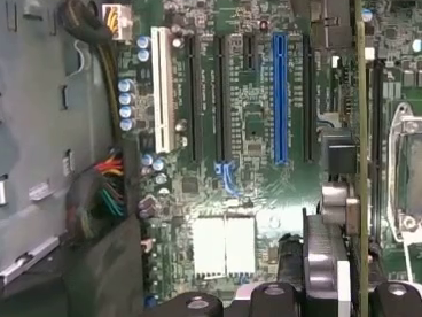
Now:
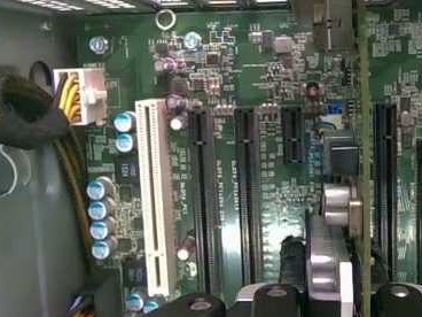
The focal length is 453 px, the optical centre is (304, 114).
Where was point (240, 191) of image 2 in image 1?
[216, 90]
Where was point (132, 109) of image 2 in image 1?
[148, 34]
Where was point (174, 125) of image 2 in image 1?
[175, 44]
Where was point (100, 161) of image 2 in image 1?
[126, 68]
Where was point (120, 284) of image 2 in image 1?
[137, 149]
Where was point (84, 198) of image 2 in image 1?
[116, 90]
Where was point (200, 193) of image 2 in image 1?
[190, 90]
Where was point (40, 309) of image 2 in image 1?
[90, 152]
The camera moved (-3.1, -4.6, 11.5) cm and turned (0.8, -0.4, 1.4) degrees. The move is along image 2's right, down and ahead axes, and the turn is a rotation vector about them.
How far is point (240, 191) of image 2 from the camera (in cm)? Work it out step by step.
Match in image 1: (216, 90)
Lens distortion: small
Corrected for the turn = (216, 90) rotated by (-0.8, 0.4, -1.4) degrees = (219, 98)
Disparity in y = 98 - 191 = -93 px
Pixels from centre = 98 - 114 = -16 px
Depth = (focal length * move down - pixels from centre * move ahead) / disparity = (453 * (-4.6) - (-16) * 11.5) / (-93) = (-2083.8 - (-184)) / (-93) = -1899.8 / (-93) = 20.4 cm
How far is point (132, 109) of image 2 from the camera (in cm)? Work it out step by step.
Match in image 1: (148, 34)
Lens distortion: small
Corrected for the turn = (148, 34) rotated by (-0.8, 0.4, -1.4) degrees = (150, 44)
Disparity in y = 44 - 109 = -65 px
Pixels from centre = 44 - 114 = -70 px
Depth = (focal length * move down - pixels from centre * move ahead) / disparity = (453 * (-4.6) - (-70) * 11.5) / (-65) = (-2083.8 - (-805)) / (-65) = -1278.8 / (-65) = 19.7 cm
